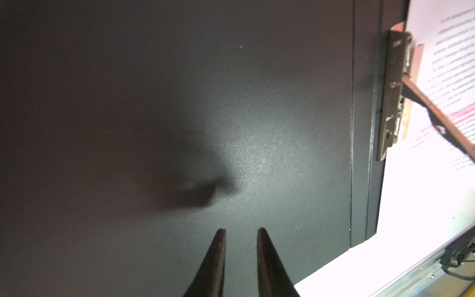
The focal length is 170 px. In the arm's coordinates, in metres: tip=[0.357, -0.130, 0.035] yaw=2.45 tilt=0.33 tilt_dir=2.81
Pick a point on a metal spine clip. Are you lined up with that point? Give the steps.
Metal spine clip: at (394, 98)
Where the gripper would land: (226, 213)
Error right in the image ≈ 0.135 m
Error up in the image ≈ 0.069 m
Image right, in the arm's axes = (cos(yaw), sin(yaw)) = (cos(2.45), sin(2.45)) = (-0.770, 0.638)
Image up, in the arm's axes = (-sin(yaw), cos(yaw)) = (-0.638, -0.770)
Move = error right × image right + error up × image up = 0.135 × (-0.770, 0.638) + 0.069 × (-0.638, -0.770) = (-0.148, 0.033) m
New position = tip + move = (0.357, -0.130) + (-0.148, 0.033) = (0.209, -0.097) m
Length of the move = √((-0.148)² + 0.033²) = 0.152 m
Lined up (within 0.02 m)? 0.152 ≥ 0.02, so no
